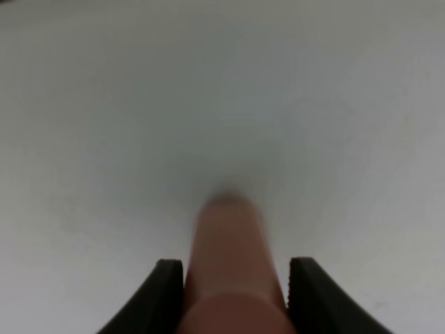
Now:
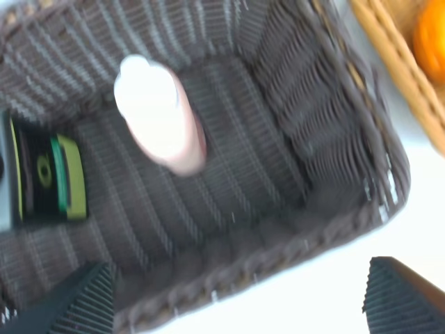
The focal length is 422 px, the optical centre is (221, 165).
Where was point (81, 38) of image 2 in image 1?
out of view
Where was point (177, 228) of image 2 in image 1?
out of view
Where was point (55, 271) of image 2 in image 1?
out of view
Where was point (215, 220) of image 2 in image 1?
out of view
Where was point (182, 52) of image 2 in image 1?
out of view
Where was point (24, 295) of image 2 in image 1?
out of view
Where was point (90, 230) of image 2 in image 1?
out of view
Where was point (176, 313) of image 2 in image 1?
out of view
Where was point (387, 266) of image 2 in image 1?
on the gripper
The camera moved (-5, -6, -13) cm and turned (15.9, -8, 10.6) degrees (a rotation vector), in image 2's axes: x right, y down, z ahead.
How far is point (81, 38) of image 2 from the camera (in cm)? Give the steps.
Match in image 1: out of view, so can't triangulate
Depth ≈ 27.0 cm
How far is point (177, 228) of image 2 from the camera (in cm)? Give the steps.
Match in image 1: out of view, so can't triangulate
Depth ≈ 30.1 cm
